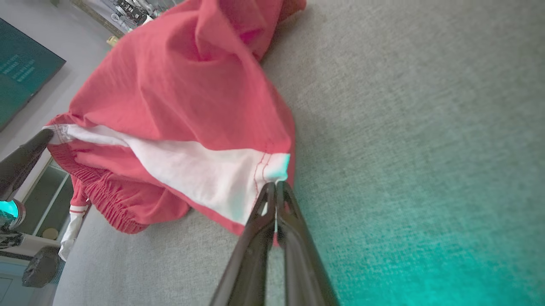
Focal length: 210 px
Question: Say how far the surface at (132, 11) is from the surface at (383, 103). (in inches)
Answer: 127.7 in or so.

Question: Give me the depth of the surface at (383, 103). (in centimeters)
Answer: 9.9 cm from the camera.

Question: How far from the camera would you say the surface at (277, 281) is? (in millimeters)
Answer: Estimated at 106 mm.

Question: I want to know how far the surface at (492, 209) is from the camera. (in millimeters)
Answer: It's about 67 mm away.

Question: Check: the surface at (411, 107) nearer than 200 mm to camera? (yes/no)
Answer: Yes

